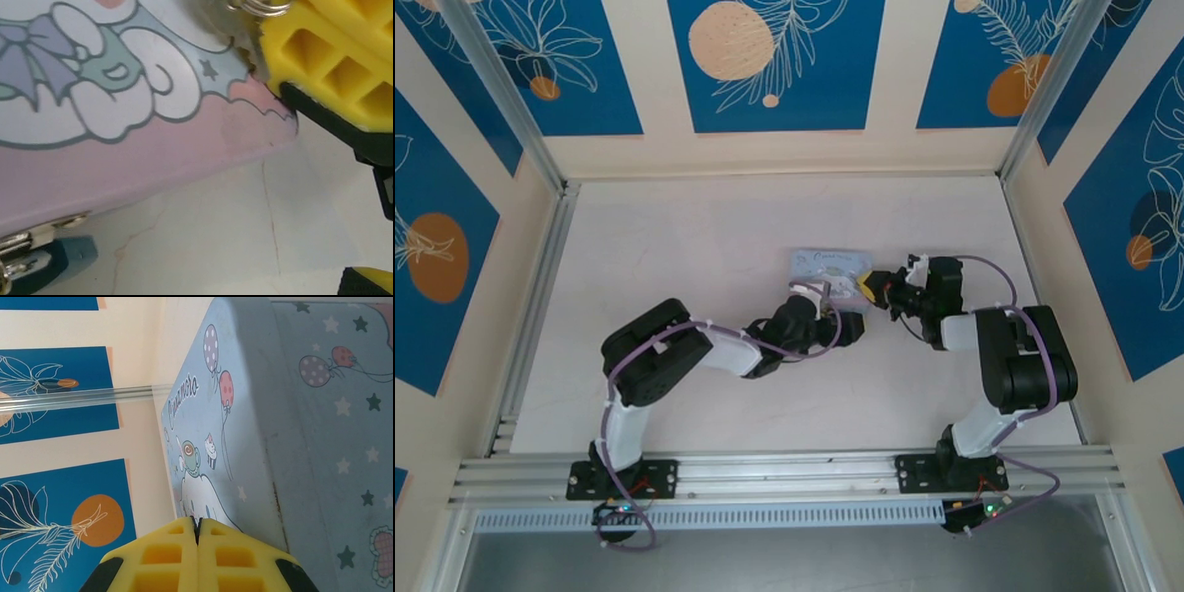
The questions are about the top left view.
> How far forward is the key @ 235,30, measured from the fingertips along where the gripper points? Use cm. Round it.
3 cm.
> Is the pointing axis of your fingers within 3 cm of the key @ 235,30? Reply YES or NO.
NO.
